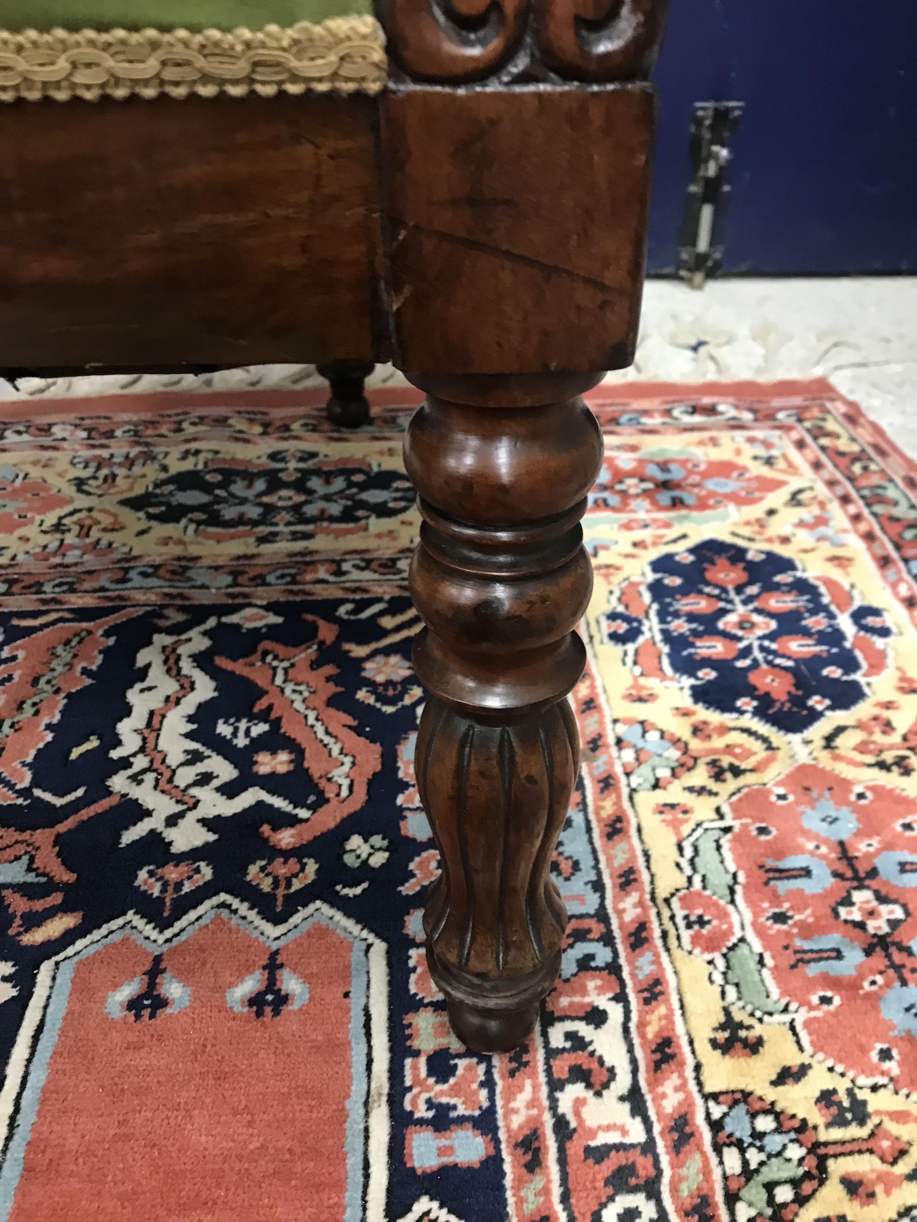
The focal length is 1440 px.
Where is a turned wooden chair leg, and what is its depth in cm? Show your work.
Position in the image: (498, 677)
Edge pixels: (493, 1049), (503, 379)
Span in pixels = sqrt((503 - 493)^2 + (1049 - 379)^2) = 670 px
Actual span: about 27.8 cm
Distance from the camera = focal length * actual span / span in pixels = 1440 * 27.8 / 670 = 59.7 cm
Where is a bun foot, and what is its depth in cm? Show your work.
Position in the image: (492, 1025)
Edge pixels: (451, 1024), (533, 1026)
Span in pixels = sqrt((533 - 451)^2 + (1026 - 1024)^2) = 82 px
Actual span: about 3.9 cm
Distance from the camera = focal length * actual span / span in pixels = 1440 * 3.9 / 82 = 68.5 cm
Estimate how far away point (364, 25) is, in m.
0.50
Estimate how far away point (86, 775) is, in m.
0.82
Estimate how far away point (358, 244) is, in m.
0.53
